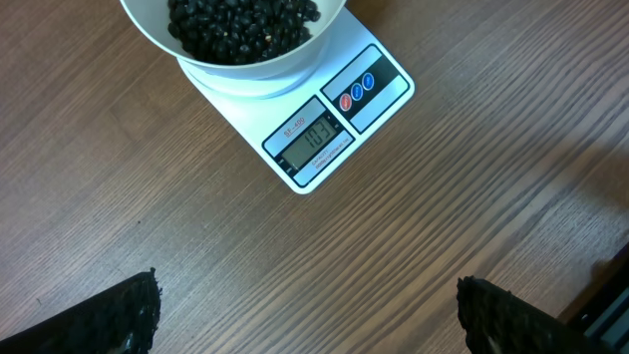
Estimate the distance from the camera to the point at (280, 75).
0.273m
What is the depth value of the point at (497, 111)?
0.317m
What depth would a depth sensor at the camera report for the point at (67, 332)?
0.062m
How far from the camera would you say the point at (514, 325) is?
0.074m
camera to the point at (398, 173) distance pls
0.312m
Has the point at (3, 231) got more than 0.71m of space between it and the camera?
No
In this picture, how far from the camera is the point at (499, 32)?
0.323m
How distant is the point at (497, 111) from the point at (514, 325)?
0.296m
